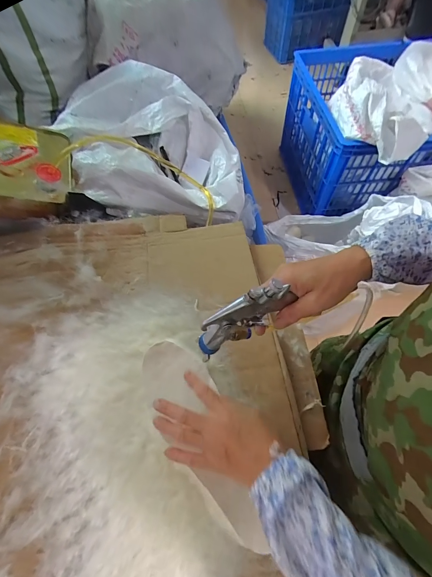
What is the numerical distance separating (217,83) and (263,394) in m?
1.120

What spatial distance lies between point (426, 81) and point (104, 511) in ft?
5.487

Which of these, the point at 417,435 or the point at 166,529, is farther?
the point at 166,529

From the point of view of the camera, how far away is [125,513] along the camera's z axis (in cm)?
35.3

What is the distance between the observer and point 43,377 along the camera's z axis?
1.363 ft

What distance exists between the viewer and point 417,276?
0.329 metres

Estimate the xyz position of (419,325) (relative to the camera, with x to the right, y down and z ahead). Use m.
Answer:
(0.175, 0.031, 0.245)

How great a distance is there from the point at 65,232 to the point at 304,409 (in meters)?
0.513

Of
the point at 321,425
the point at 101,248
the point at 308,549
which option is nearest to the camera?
the point at 308,549

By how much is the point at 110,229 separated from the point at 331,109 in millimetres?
1109

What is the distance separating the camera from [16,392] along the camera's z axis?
0.400 metres

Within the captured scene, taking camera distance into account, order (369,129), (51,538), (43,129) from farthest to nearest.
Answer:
(369,129), (43,129), (51,538)

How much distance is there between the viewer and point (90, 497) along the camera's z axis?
361mm

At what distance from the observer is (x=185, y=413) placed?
33.2cm

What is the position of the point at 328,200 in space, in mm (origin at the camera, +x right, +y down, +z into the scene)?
(532, -416, 1349)

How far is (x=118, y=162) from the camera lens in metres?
0.619

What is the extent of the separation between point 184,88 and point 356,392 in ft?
2.493

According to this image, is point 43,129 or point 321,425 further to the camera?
point 43,129

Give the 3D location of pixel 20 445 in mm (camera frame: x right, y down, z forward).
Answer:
(-254, 204, 373)

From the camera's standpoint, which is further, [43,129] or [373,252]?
[43,129]

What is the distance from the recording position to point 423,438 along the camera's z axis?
0.682 ft

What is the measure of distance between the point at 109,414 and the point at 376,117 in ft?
3.874

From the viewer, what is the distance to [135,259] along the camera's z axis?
0.531 meters
